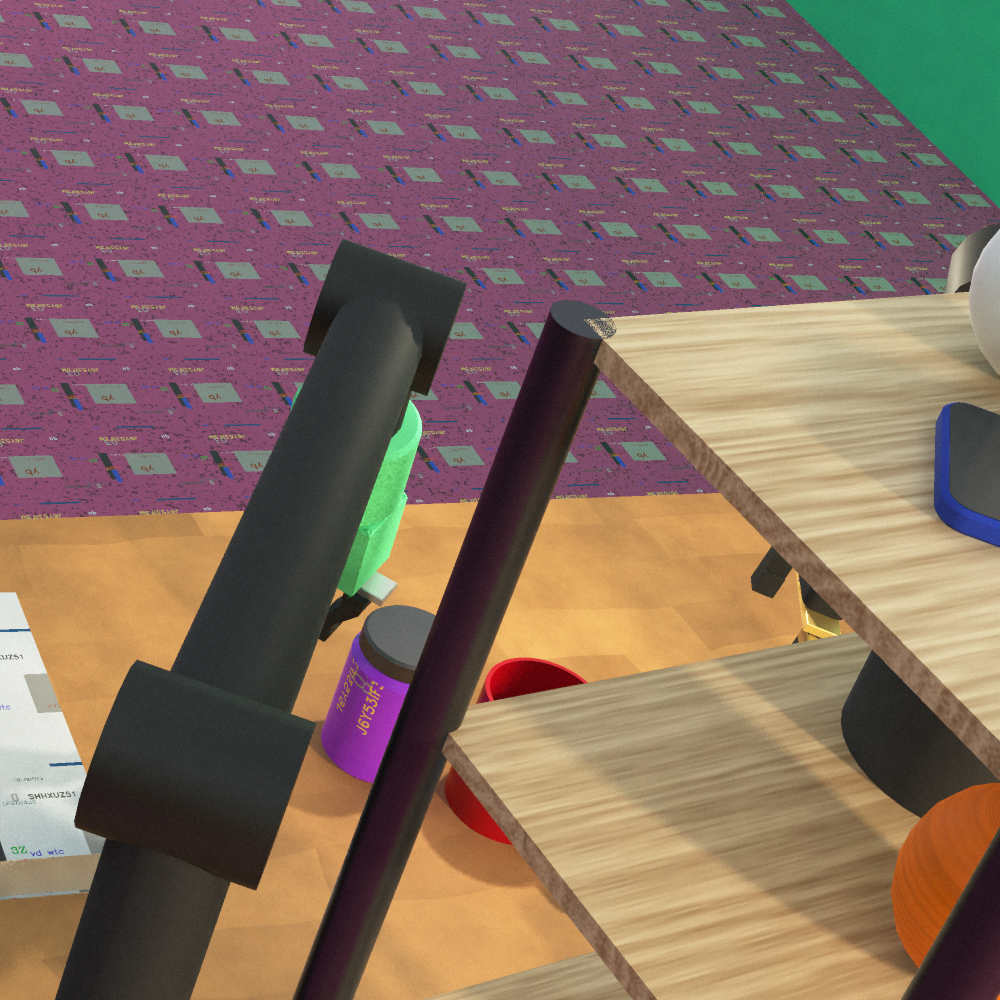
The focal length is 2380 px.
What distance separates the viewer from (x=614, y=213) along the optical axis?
4.46m

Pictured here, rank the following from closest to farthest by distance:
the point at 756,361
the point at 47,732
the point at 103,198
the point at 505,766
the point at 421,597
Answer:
the point at 756,361 < the point at 505,766 < the point at 47,732 < the point at 421,597 < the point at 103,198

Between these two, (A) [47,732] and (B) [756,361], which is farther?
(A) [47,732]

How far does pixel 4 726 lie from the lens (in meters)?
1.44

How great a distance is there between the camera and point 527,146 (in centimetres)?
458.8

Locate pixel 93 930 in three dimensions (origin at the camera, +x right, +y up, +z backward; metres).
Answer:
(-0.151, -0.160, -0.887)

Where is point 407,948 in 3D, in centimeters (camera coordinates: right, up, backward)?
(-5.6, -27.0, -143.4)

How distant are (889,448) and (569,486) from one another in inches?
114.56

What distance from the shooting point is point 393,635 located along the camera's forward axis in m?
1.51

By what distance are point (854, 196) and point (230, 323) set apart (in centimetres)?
167.2

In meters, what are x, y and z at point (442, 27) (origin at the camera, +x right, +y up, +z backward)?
(-0.119, 0.979, -4.935)

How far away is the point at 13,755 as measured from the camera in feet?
4.65

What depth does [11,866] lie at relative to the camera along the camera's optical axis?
1.35 m

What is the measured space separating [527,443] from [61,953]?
0.71 m

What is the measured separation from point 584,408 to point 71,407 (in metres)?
2.73

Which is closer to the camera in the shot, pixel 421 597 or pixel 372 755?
pixel 372 755

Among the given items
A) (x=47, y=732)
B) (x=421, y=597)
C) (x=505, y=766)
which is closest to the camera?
(x=505, y=766)

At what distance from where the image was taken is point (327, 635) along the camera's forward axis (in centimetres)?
141.7

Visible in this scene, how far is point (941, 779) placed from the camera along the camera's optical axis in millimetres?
843

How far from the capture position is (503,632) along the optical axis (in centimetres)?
172.6

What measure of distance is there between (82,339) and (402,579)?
75.24 inches

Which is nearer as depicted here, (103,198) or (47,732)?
(47,732)

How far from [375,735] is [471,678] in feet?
2.39
